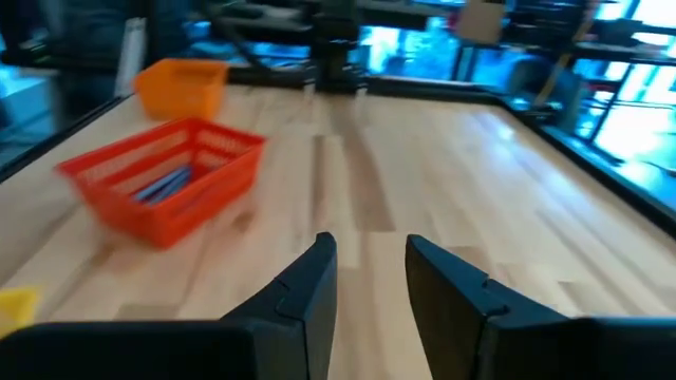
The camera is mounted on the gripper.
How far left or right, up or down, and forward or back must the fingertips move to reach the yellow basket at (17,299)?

18.3 centimeters to the left, 6.1 centimeters down, 5.0 centimeters forward

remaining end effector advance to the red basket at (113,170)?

21.8 centimeters

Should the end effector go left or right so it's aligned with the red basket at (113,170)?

left

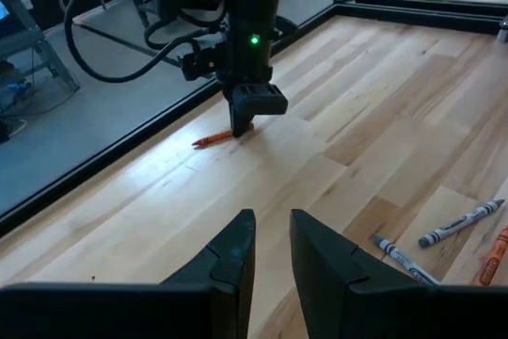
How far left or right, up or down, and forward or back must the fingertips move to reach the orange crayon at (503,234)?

20.8 centimeters to the right, 8.3 centimeters down, 12.7 centimeters forward

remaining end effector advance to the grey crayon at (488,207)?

15.4 centimeters

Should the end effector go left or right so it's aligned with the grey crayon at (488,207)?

right

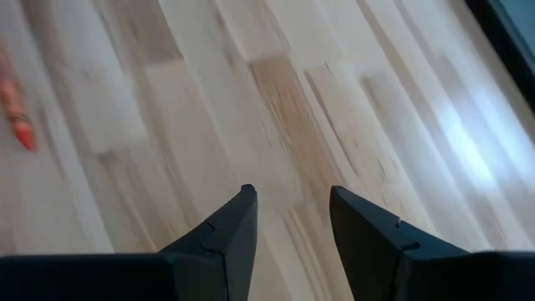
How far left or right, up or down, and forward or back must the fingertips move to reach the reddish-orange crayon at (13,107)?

16.9 centimeters to the left, 2.3 centimeters up, 6.6 centimeters forward

